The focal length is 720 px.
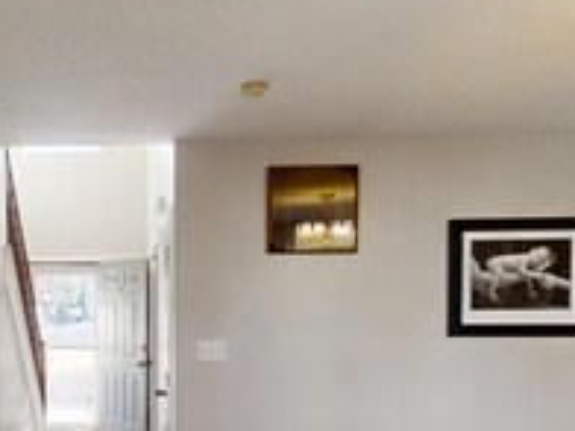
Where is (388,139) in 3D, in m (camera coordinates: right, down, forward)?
(0.45, -0.37, 4.15)

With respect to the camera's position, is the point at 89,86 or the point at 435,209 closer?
the point at 89,86

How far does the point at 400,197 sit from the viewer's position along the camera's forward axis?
163 inches

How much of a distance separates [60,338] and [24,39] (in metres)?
6.88

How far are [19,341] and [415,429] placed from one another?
226 centimetres

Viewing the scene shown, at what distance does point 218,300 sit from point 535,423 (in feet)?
5.63

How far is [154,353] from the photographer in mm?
6983

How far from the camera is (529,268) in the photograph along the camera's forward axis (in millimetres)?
4211

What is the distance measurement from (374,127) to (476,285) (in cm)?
99

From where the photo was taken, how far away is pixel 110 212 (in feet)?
24.0

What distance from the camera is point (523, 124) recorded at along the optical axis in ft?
13.5

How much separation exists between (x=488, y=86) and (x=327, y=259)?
1.14 m

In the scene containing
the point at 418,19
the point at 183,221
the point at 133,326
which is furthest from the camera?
the point at 133,326

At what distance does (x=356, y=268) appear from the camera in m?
4.05

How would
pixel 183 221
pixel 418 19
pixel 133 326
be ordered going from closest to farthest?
pixel 418 19 → pixel 183 221 → pixel 133 326

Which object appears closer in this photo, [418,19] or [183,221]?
[418,19]

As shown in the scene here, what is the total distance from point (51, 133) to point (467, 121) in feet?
6.66

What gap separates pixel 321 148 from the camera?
408cm

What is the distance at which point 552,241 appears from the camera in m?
4.24

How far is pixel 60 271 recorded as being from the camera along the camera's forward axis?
7.82 meters

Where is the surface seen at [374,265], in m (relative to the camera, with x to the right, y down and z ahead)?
(0.39, 0.28, 4.06)

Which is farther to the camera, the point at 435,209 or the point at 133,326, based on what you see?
the point at 133,326

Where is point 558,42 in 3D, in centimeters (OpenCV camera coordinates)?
(85, -57, 295)
